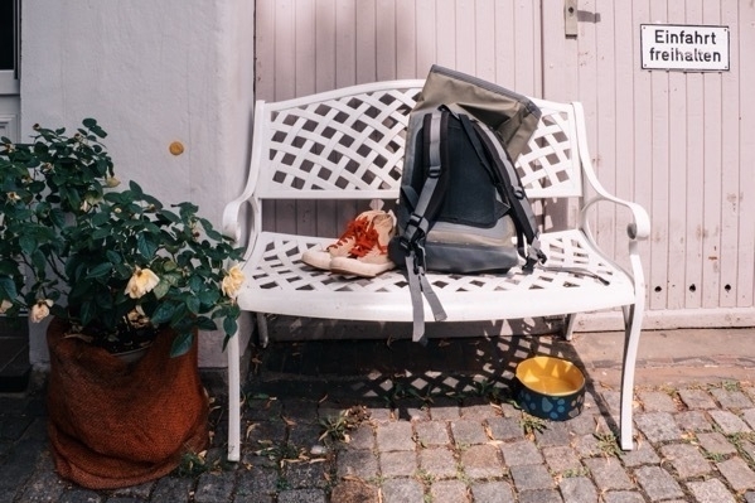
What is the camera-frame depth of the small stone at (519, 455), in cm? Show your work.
Edges: (503, 457), (540, 454)
Actual size across the view ~ 13.4 cm
Size in pixels = sqrt((540 - 503)**2 + (457 - 454)**2) = 37 px
Focal length ~ 640 px
Depth = focal length * actual size / size in pixels = 640 * 13.4 / 37 = 231.8 cm
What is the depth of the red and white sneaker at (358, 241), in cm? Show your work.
Edges: (370, 210), (369, 277)
Actual size across the view ~ 26.5 cm
Size in pixels = sqrt((370 - 369)**2 + (277 - 210)**2) = 67 px
Depth = focal length * actual size / size in pixels = 640 * 26.5 / 67 = 253.1 cm
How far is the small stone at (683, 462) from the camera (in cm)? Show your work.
Edges: (661, 447), (710, 472)
Actual size across the view ~ 19.3 cm
Size in pixels = sqrt((710 - 661)**2 + (472 - 447)**2) = 55 px
Depth = focal length * actual size / size in pixels = 640 * 19.3 / 55 = 224.6 cm
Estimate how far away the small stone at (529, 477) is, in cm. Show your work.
Edges: (513, 480), (551, 477)
Actual size across the view ~ 13.1 cm
Size in pixels = sqrt((551 - 513)**2 + (480 - 477)**2) = 38 px
Depth = focal length * actual size / size in pixels = 640 * 13.1 / 38 = 220.6 cm
